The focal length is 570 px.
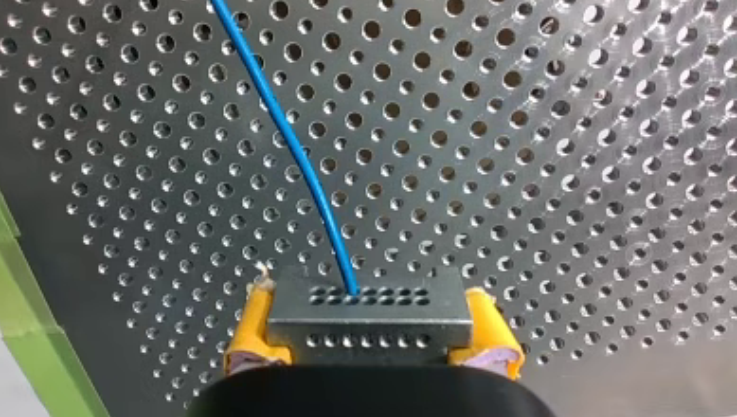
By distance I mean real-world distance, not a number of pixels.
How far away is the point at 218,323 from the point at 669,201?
0.265 m

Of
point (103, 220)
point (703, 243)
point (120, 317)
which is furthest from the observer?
point (120, 317)

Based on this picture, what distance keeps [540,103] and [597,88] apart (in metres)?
0.027

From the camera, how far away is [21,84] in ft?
0.981

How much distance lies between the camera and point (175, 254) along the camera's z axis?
333 millimetres

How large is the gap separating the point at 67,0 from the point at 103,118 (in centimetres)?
5.9

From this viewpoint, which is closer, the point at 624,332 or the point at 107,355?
the point at 624,332

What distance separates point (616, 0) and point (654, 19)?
20 millimetres

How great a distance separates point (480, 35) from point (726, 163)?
142 mm

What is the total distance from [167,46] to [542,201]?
0.210 metres

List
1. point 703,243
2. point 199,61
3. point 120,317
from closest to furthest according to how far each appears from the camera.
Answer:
1. point 199,61
2. point 703,243
3. point 120,317

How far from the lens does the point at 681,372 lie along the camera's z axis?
0.343m

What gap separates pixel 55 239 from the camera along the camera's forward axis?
335 mm

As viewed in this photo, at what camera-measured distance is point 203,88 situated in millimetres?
292

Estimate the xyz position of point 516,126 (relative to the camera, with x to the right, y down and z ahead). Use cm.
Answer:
(7.5, -4.2, 29.0)

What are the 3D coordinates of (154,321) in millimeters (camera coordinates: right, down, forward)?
(-133, 70, 353)

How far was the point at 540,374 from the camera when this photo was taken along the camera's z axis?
35.0 cm

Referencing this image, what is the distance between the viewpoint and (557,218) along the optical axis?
1.010 feet

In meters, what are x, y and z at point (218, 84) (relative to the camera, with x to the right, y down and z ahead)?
(-0.076, -0.063, 0.291)

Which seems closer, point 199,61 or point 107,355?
point 199,61

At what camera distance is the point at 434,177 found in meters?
0.303

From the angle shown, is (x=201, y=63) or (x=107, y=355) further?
(x=107, y=355)

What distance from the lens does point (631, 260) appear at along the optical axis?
1.034 ft
